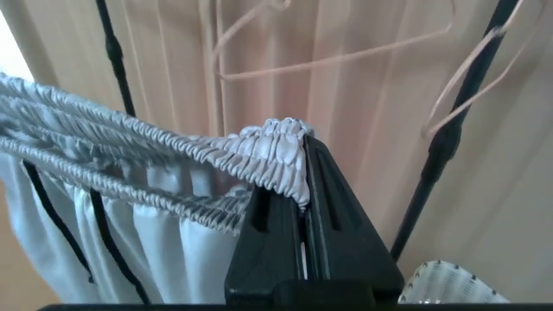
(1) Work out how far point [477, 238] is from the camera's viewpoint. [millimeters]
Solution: Around 837 mm.
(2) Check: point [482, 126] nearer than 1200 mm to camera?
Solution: Yes.
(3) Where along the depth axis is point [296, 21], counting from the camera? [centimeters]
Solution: 69.9 cm from the camera.
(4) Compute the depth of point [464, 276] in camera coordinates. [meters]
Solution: Looks like 0.604 m.
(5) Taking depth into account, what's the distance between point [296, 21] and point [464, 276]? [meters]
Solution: Around 0.707 m.
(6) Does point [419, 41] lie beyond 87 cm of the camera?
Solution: No.
